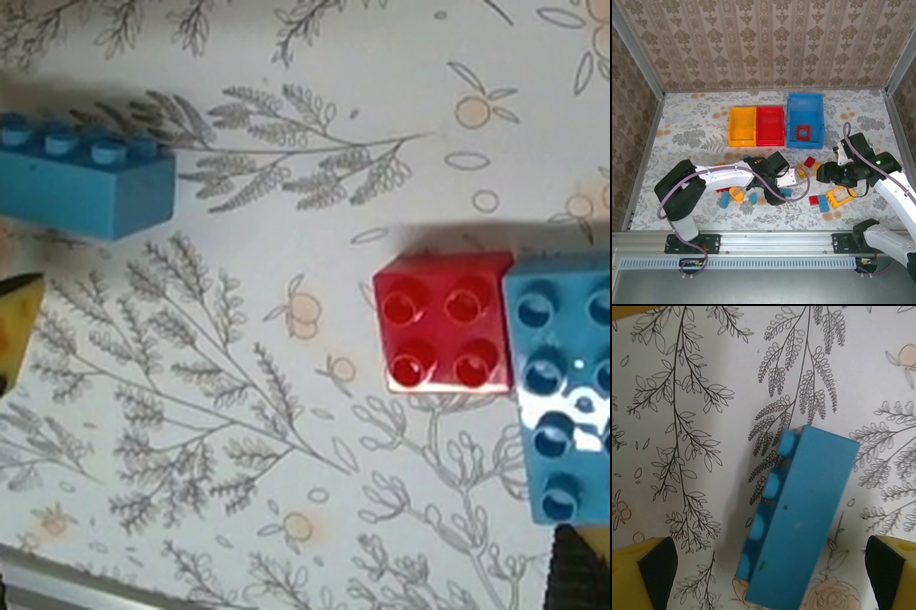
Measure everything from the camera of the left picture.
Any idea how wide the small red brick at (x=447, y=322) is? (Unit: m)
Something like 0.030 m.
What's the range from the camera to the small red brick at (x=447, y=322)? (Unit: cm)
23.2 cm, roughly.
